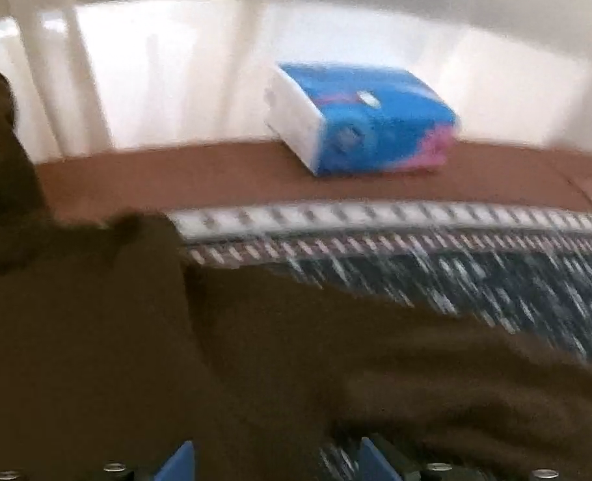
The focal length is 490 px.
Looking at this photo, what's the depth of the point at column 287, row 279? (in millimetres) 274 millimetres
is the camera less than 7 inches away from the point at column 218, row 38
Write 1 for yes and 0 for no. 0
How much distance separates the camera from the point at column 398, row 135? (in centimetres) 37.1 centimetres
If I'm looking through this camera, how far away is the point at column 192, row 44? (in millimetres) 356 millimetres
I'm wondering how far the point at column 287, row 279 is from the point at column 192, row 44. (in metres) 0.210 metres
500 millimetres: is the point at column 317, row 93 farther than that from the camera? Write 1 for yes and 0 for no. 0
